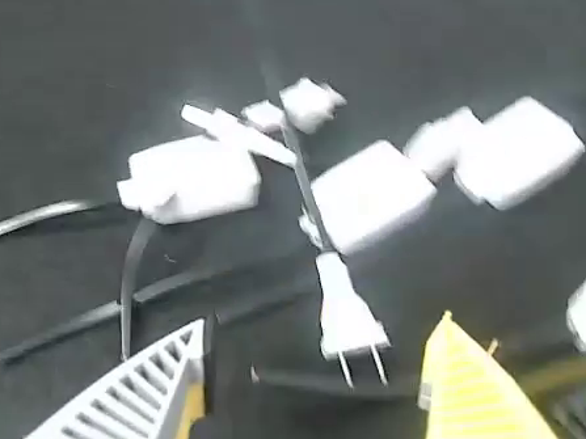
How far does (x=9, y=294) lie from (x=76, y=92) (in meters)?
0.116

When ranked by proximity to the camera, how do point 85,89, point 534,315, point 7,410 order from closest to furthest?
1. point 7,410
2. point 534,315
3. point 85,89

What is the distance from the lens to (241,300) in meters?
0.247

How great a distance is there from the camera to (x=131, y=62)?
317mm

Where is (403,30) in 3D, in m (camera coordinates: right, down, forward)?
(0.062, -0.107, 0.349)

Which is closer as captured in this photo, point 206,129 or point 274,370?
point 274,370

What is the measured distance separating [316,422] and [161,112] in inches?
6.65

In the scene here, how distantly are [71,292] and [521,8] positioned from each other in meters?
0.302

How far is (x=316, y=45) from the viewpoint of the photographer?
336 mm

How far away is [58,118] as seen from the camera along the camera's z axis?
29.1 centimetres

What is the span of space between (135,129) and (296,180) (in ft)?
0.278

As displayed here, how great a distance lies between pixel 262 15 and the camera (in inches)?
13.64

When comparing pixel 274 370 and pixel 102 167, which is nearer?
pixel 274 370

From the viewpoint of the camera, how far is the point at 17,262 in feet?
0.809

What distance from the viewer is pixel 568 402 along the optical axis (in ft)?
0.464

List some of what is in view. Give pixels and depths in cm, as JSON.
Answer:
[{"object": "loose white two-prong plug", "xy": [349, 323], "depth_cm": 23.7}]

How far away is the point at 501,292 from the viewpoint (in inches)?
10.26

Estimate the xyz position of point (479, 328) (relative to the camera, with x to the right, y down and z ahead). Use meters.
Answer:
(0.075, 0.044, 0.250)
